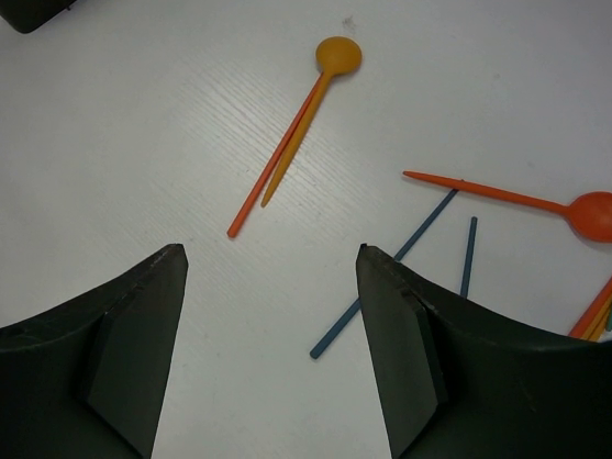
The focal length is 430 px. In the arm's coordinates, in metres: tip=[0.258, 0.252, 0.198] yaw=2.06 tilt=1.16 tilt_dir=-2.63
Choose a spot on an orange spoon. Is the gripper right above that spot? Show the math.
Orange spoon: pixel (596, 214)
Spot straight below the gripper: (285, 296)
Gap right in the picture ≈ 0.238 m
Gap up in the picture ≈ 0.058 m
Picture right, in the arm's axes = (cos(yaw), sin(yaw)) = (cos(2.06), sin(2.06)) = (-0.470, 0.883)
Picture up, in the arm's axes = (-sin(yaw), cos(yaw)) = (-0.883, -0.470)
Move = gap right × picture right + gap up × picture up = 0.238 × (-0.470, 0.883) + 0.058 × (-0.883, -0.470) = (-0.163, 0.183) m
New position = tip + move = (0.258, 0.252) + (-0.163, 0.183) = (0.095, 0.435) m
Length of the move = √((-0.163)² + 0.183²) = 0.245 m
Lined up (within 0.02 m)? 0.245 ≥ 0.02, so no
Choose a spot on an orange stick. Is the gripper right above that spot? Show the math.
Orange stick: pixel (234, 228)
Spot straight below the gripper: (285, 296)
Gap right in the picture ≈ -0.040 m
Gap up in the picture ≈ 0.053 m
Picture right, in the arm's axes = (cos(yaw), sin(yaw)) = (cos(2.06), sin(2.06)) = (-0.470, 0.883)
Picture up, in the arm's axes = (-sin(yaw), cos(yaw)) = (-0.883, -0.470)
Move = gap right × picture right + gap up × picture up = -0.040 × (-0.470, 0.883) + 0.053 × (-0.883, -0.470) = (-0.028, -0.060) m
New position = tip + move = (0.258, 0.252) + (-0.028, -0.060) = (0.230, 0.192) m
Length of the move = √((-0.028)² + (-0.060)²) = 0.066 m
Lined up (within 0.02 m)? 0.066 ≥ 0.02, so no
